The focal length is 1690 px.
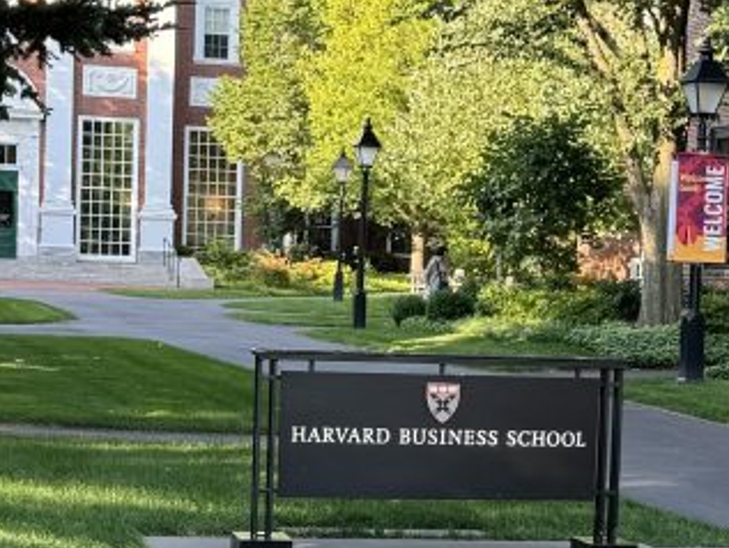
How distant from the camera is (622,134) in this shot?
2504 cm

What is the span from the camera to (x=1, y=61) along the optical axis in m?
12.9

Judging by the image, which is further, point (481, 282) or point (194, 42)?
point (194, 42)

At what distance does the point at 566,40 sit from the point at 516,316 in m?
5.26

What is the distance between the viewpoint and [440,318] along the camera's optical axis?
31239 mm

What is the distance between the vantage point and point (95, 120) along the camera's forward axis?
58.7m

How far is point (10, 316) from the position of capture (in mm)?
30688

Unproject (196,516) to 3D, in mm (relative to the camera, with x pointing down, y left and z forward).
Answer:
(1341, 928, 9379)

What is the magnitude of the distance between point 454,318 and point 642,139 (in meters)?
7.45

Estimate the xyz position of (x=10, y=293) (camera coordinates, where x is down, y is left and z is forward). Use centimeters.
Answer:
(48, 879, 4206)

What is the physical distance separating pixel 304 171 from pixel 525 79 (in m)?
19.1

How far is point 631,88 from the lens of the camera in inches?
957

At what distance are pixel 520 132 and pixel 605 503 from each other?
21352 mm

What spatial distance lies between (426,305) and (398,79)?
15609 mm

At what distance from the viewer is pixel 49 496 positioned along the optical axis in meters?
9.76

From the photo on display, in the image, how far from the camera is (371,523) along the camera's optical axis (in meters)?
9.59

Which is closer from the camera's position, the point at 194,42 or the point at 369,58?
the point at 369,58

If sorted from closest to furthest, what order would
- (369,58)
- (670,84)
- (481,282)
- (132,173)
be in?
(670,84)
(481,282)
(369,58)
(132,173)

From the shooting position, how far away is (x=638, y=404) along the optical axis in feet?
56.8

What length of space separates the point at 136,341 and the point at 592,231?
9634 mm

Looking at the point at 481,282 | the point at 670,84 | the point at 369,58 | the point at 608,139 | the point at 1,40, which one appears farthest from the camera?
the point at 369,58

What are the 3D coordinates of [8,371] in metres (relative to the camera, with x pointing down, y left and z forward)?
(1.06, 3.87, 18.43)

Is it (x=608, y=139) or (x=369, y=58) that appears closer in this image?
(x=608, y=139)
